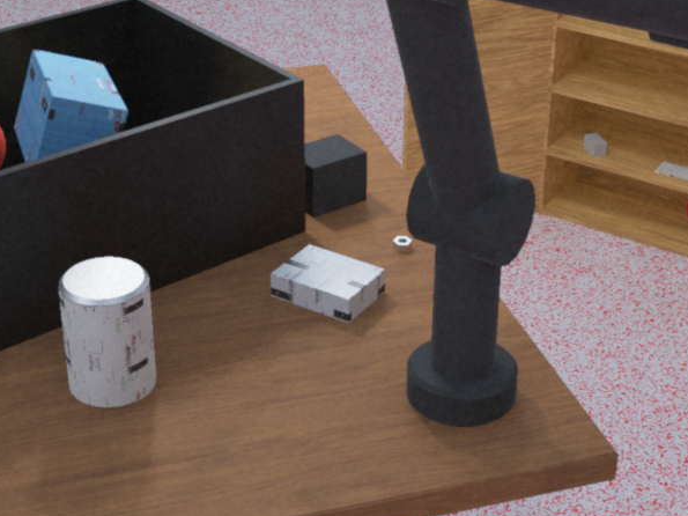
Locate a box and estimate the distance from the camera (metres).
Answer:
[66, 105], 1.308 metres

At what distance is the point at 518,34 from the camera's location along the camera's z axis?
274.4cm

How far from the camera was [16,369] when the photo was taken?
1291 mm

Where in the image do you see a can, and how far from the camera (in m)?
[108,332], 1.198 m

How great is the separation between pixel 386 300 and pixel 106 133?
1.001 feet

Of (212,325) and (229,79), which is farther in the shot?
(229,79)

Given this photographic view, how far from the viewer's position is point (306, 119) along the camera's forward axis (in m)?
1.739

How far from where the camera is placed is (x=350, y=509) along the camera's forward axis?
1.134m

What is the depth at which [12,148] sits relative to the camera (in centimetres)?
158.5

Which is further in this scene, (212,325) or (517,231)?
(212,325)

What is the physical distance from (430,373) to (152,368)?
0.780 feet

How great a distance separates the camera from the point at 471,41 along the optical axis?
1.017 meters

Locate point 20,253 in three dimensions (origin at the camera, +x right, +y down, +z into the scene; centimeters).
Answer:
(-28.4, -0.4, 128.6)

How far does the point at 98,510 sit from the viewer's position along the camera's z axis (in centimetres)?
112.8

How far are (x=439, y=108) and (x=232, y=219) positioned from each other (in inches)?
17.11

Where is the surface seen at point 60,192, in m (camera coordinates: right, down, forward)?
(-0.249, -0.057, 1.288)

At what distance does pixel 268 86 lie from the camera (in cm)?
145.7

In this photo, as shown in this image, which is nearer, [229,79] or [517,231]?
[517,231]

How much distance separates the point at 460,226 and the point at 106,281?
30.0 centimetres
